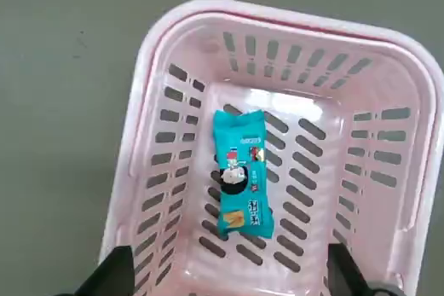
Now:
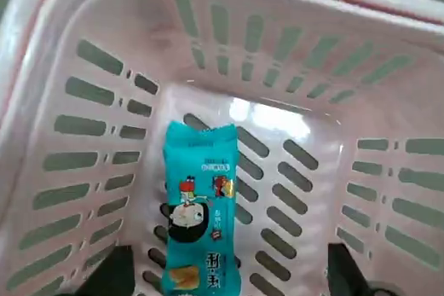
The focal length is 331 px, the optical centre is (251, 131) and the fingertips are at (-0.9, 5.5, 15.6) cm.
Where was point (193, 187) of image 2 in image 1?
[236, 156]
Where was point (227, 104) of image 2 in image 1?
[254, 95]
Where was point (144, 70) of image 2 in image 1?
[198, 76]
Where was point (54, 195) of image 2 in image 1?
[158, 158]
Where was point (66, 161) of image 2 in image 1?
[163, 137]
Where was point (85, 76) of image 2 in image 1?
[171, 84]
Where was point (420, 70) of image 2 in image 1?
[378, 65]
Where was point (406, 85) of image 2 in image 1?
[374, 75]
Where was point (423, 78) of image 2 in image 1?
[381, 70]
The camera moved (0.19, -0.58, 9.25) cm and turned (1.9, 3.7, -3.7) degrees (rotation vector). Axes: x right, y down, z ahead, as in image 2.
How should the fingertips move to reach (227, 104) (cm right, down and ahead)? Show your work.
Match in image 1: (254, 95)
Lens distortion: small
Corrected for the turn = (254, 95) rotated by (-1.9, -3.7, 3.7) degrees = (235, 106)
Disparity in x = 235 - 227 = 8 px, too small to triangulate
Estimated depth ≈ 26.5 cm
Right of the camera = (x - centre x) · depth / focal length = (227 - 251) · 26.5 / 331 = -1.9 cm
Down from the camera = (y - centre y) · depth / focal length = (104 - 131) · 26.5 / 331 = -2.2 cm
From the fingertips = (right, down, depth) - fingertips = (-1.9, -2.2, 26.5) - (-0.9, 5.5, 15.6) = (-1.0, -7.7, 10.9) cm
Between the fingers? no
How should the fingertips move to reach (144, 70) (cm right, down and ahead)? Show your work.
Match in image 1: (198, 76)
Lens distortion: small
Corrected for the turn = (198, 76) rotated by (-1.9, -3.7, 3.7) degrees = (180, 83)
Disparity in x = 180 - 144 = 36 px
Pixels from centre = 180 - 251 = -71 px
Depth = (focal length · move right - pixels from centre · move ahead) / disparity = (331 · 0.19 - (-71) · 9.25) / 36 = (62.89 - (-656.75)) / 36 = 719.64 / 36 = 20.0 cm
Right of the camera = (x - centre x) · depth / focal length = (144 - 251) · 20.0 / 331 = -6.5 cm
Down from the camera = (y - centre y) · depth / focal length = (70 - 131) · 20.0 / 331 = -3.7 cm
From the fingertips = (right, down, depth) - fingertips = (-6.5, -3.7, 20.0) - (-0.9, 5.5, 15.6) = (-5.6, -9.2, 4.4) cm
Between the fingers? no
